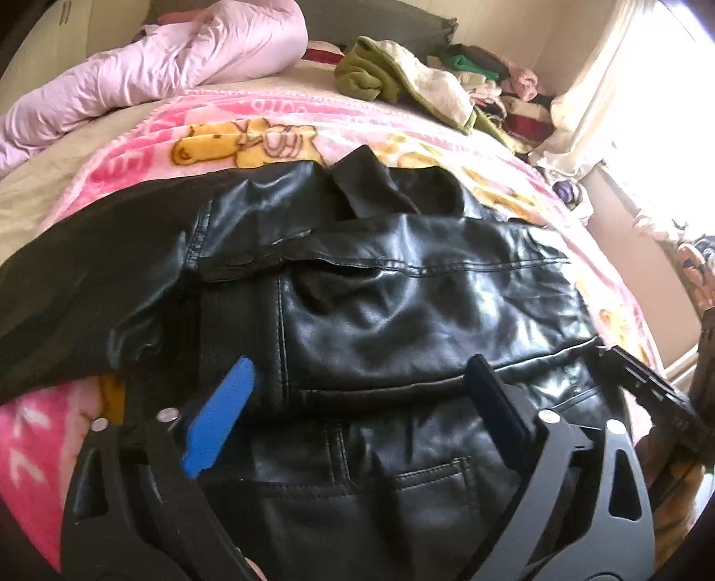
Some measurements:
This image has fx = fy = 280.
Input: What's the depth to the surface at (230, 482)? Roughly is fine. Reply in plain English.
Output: The depth of the surface at (230, 482) is 0.09 metres.
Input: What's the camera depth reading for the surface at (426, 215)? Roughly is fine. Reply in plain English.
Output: The camera is separated from the surface at (426, 215) by 0.24 metres.
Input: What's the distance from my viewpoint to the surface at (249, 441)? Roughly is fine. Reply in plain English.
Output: The surface at (249, 441) sits 0.11 metres from the camera.
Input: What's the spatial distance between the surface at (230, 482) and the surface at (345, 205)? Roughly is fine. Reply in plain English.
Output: Taking depth into account, the surface at (230, 482) and the surface at (345, 205) are 0.23 metres apart.
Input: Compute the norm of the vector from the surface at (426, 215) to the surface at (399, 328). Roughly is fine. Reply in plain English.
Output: As the crow flies, the surface at (426, 215) to the surface at (399, 328) is 0.12 metres.
